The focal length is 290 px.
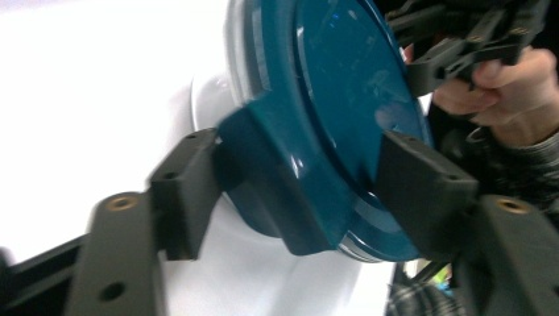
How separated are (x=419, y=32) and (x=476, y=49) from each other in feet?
0.189

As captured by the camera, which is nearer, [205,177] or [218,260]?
[205,177]

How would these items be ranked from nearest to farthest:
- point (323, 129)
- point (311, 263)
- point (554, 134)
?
point (323, 129) → point (311, 263) → point (554, 134)

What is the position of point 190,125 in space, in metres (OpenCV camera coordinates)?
(-0.048, -0.018, 0.155)

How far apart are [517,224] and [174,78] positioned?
6.33 inches

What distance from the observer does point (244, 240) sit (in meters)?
0.147

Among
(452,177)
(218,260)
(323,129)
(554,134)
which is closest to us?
(452,177)

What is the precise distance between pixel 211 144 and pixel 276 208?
0.030m

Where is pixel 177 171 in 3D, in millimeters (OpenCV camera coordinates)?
(-27, 4, 77)

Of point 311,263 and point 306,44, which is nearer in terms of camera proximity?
point 306,44

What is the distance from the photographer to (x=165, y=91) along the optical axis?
153mm

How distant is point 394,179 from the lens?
0.318 ft

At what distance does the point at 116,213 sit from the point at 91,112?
0.077 m

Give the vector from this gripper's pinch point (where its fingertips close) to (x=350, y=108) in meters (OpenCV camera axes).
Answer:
(0.020, -0.023, 0.012)

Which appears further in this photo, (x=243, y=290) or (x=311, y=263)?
(x=311, y=263)

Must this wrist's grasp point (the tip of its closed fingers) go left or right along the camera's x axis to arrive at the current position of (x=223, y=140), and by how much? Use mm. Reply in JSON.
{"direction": "left", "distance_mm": 29}

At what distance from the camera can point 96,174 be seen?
115 mm

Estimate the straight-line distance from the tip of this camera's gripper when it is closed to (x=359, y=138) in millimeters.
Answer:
28

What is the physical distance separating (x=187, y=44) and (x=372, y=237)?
154 millimetres

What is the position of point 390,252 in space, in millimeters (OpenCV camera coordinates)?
(47, 39, 120)

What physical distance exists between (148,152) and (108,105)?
0.027 m

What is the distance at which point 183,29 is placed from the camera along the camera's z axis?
182 mm

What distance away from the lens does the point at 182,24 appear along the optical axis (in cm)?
18.2

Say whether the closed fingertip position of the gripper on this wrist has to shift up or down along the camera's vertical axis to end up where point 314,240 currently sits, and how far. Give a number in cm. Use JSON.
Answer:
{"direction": "down", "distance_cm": 2.5}

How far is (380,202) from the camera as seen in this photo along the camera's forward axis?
111 millimetres

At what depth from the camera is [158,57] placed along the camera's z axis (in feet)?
0.523

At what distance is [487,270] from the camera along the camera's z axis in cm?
6.7
